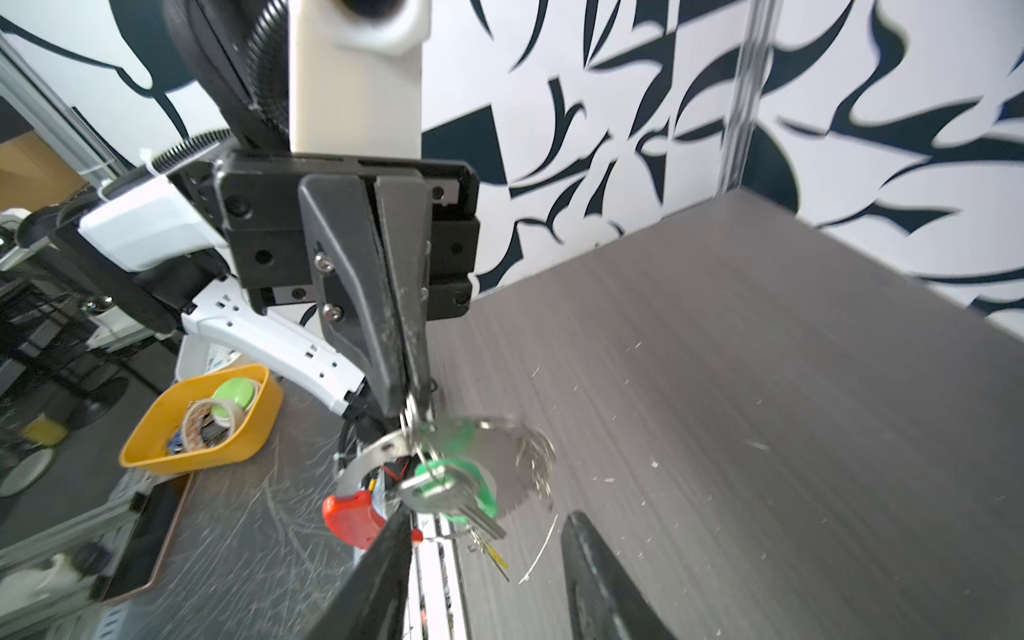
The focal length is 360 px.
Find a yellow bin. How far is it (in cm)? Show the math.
Position in the image: (144, 452)
Edges: (130, 435), (280, 405)
Apparent size = √((280 − 130)² + (435 − 405)²) = 153 px
Actual size ≈ 25.8 cm
Depth = focal length × actual size ÷ apparent size = 360 × 25.8 ÷ 153 = 60.7 cm
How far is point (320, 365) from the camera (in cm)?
42.4
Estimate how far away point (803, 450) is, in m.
0.40
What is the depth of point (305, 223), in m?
0.13
